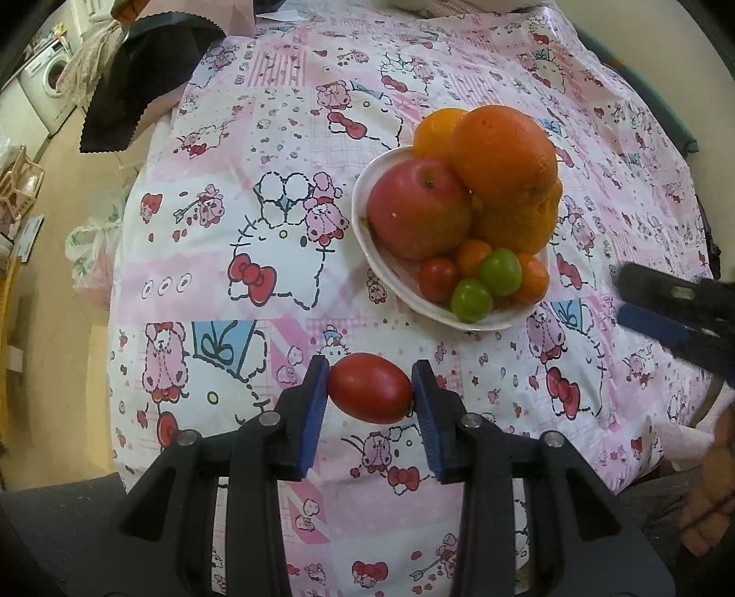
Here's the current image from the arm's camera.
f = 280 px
camera range to the spot at pixel [328, 286] ... 21.1cm.
camera-to-spot at pixel [317, 63] distance ... 31.7cm.
the spot at pixel [339, 176]/the spot at pixel [138, 352] farther from lens ... The spot at pixel [339, 176].
the spot at pixel [215, 391] camera distance ... 17.1cm.
the spot at pixel [364, 433] or the spot at pixel [226, 142] in front ... The spot at pixel [364, 433].
distance between the spot at pixel [226, 142] and the spot at pixel [215, 391] ... 24.8cm.
distance the spot at pixel [339, 176] to the spot at pixel [317, 63] ... 24.7cm.
